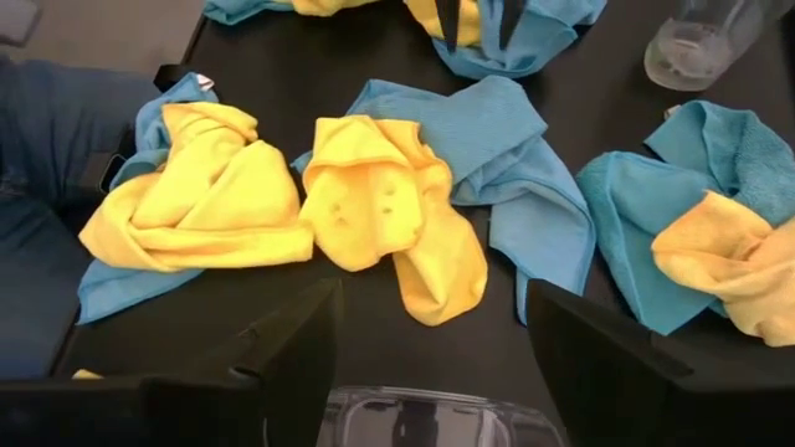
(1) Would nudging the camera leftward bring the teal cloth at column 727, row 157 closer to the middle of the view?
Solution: no
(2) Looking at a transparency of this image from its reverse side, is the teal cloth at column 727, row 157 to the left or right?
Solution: left
